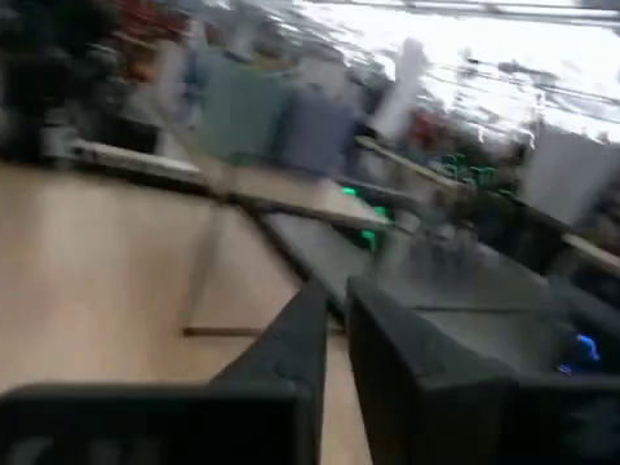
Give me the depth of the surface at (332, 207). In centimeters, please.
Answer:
about 44.1 cm
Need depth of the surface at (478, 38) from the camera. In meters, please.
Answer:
about 4.073 m
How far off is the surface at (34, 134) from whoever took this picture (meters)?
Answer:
about 0.607 m
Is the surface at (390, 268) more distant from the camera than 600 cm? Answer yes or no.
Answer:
no
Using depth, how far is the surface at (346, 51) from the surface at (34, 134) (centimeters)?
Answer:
about 447.5 cm
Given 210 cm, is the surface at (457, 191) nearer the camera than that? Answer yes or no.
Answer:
no
